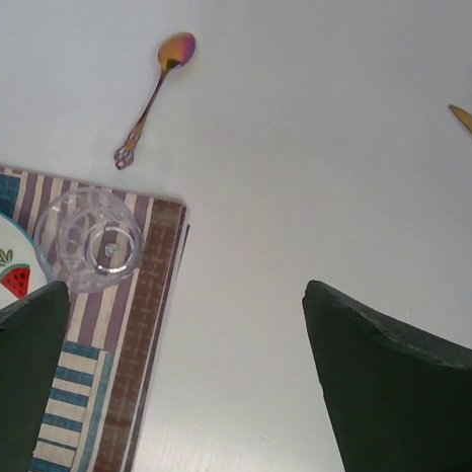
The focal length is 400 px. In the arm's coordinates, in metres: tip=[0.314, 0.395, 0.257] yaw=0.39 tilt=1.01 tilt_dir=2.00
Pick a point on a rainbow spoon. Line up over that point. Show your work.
Rainbow spoon: at (154, 99)
Spot straight below the gripper: (199, 288)
Offset right in the image ≈ -0.048 m
Offset up in the image ≈ 0.198 m
Image right, in the arm's axes = (cos(yaw), sin(yaw)) = (cos(0.39), sin(0.39)) = (0.925, 0.380)
Image up, in the arm's axes = (-sin(yaw), cos(yaw)) = (-0.380, 0.925)
Move = offset right · image right + offset up · image up = -0.048 · (0.925, 0.380) + 0.198 · (-0.380, 0.925) = (-0.120, 0.165) m
Target = tip + move = (0.314, 0.395) + (-0.120, 0.165) = (0.194, 0.560) m
Distance to move = √((-0.120)² + 0.165²) = 0.204 m
Lined up before moving (within 0.02 m)? 0.204 ≥ 0.02, so no
